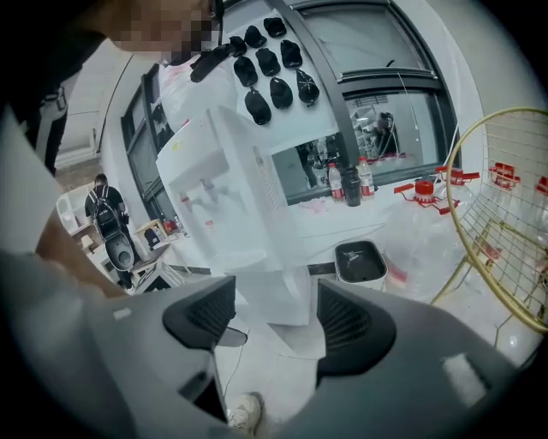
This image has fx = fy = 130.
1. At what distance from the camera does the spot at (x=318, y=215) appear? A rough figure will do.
Roughly 64 cm.
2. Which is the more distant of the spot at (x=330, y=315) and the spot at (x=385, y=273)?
The spot at (x=385, y=273).
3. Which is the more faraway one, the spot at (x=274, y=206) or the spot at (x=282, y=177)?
The spot at (x=282, y=177).
